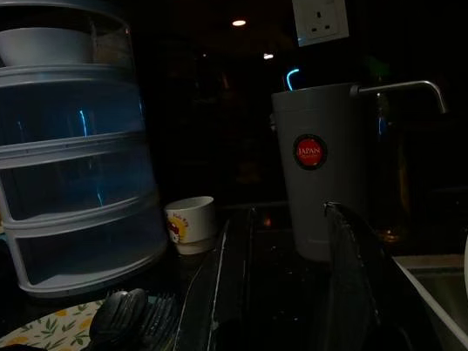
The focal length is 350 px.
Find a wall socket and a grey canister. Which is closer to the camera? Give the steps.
Wall socket: pixel (319, 9), depth: about 55.9 cm
Grey canister: pixel (319, 121), depth: about 44.8 cm
Compare the depths: 44.8 < 55.9
Answer: grey canister
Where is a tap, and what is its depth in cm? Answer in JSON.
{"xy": [357, 91], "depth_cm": 44.5}
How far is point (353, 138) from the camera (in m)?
0.454
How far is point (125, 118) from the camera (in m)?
0.583
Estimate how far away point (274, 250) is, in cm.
56.0
